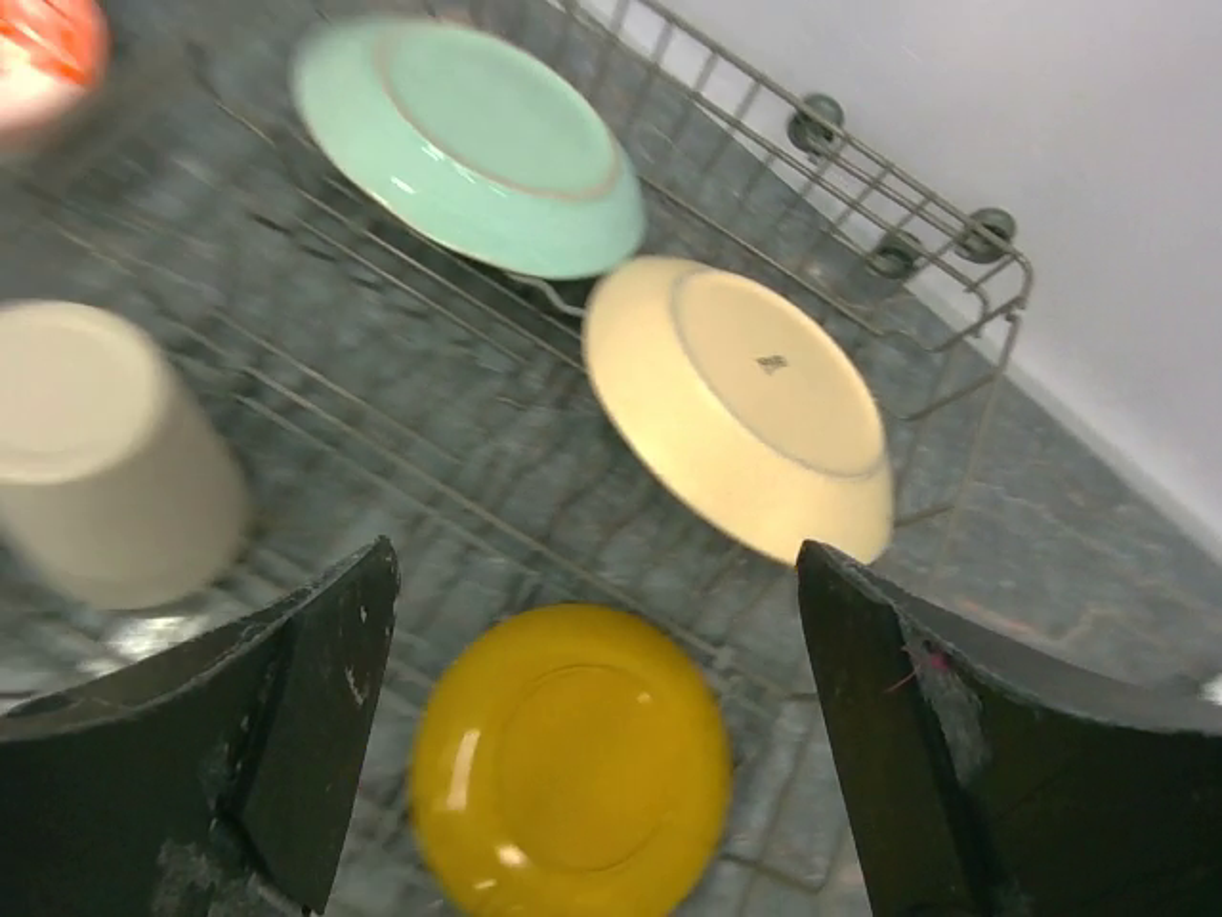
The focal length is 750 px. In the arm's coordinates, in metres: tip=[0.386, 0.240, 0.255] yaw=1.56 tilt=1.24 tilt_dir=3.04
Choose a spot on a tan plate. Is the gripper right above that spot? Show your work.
Tan plate: at (734, 407)
Where the gripper would land: (481, 666)
Offset right in the image ≈ 0.098 m
Offset up in the image ≈ 0.107 m
Image right, in the arm's axes = (cos(yaw), sin(yaw)) = (cos(1.56), sin(1.56)) = (0.011, 1.000)
Image up, in the arm's axes = (-sin(yaw), cos(yaw)) = (-1.000, 0.011)
Move = offset right × image right + offset up × image up = 0.098 × (0.011, 1.000) + 0.107 × (-1.000, 0.011) = (-0.106, 0.099) m
New position = tip + move = (0.386, 0.240) + (-0.106, 0.099) = (0.280, 0.339) m
Distance to move = √((-0.106)² + 0.099²) = 0.145 m
Lined up (within 0.02 m)? 0.145 ≥ 0.02, so no
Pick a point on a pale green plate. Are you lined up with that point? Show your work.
Pale green plate: at (468, 144)
Where the gripper would land: (481, 666)
Offset right in the image ≈ -0.026 m
Offset up in the image ≈ 0.242 m
Image right, in the arm's axes = (cos(yaw), sin(yaw)) = (cos(1.56), sin(1.56)) = (0.011, 1.000)
Image up, in the arm's axes = (-sin(yaw), cos(yaw)) = (-1.000, 0.011)
Move = offset right × image right + offset up × image up = -0.026 × (0.011, 1.000) + 0.242 × (-1.000, 0.011) = (-0.242, -0.023) m
New position = tip + move = (0.386, 0.240) + (-0.242, -0.023) = (0.144, 0.217) m
Distance to move = √((-0.242)² + (-0.023)²) = 0.243 m
Lined up (within 0.02 m)? 0.243 ≥ 0.02, so no
